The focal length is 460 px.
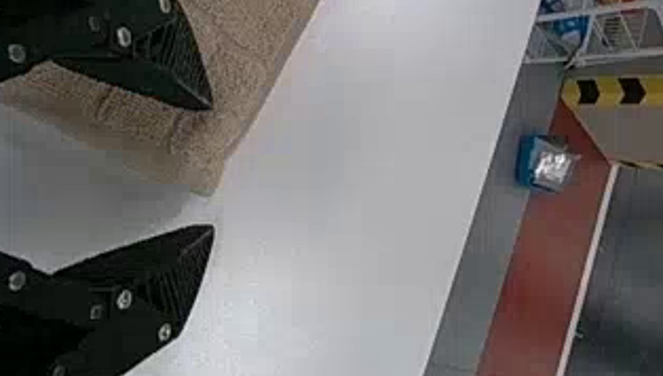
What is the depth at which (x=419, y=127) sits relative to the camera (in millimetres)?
298

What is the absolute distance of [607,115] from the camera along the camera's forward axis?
6.905ft

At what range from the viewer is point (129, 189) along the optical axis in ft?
0.632

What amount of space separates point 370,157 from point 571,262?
252.1cm

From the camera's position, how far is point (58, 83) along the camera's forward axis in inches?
6.63

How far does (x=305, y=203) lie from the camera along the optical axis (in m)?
0.250

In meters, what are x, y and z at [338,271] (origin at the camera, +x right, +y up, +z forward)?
(0.005, -0.048, 0.271)

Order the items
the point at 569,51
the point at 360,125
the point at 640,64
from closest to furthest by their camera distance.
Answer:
the point at 360,125, the point at 569,51, the point at 640,64

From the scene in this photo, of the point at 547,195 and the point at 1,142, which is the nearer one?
the point at 1,142

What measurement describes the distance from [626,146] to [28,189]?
271.2 centimetres

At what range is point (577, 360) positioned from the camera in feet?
8.486

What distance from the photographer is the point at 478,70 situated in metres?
0.330

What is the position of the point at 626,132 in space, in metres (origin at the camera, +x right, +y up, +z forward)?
(1.487, 0.280, 2.164)

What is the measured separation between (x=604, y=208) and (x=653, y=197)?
95.0cm

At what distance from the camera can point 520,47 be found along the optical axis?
1.188 ft

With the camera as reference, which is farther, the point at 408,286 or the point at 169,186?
the point at 408,286

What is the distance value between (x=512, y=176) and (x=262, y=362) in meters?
1.845

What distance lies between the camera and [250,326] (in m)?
0.239

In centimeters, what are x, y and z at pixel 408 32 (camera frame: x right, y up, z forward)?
(4.9, 9.8, 28.1)

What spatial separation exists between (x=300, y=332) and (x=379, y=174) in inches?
3.99

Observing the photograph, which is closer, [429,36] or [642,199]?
[429,36]

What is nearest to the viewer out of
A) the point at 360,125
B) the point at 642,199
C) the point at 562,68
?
the point at 360,125

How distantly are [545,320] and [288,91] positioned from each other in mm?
2431
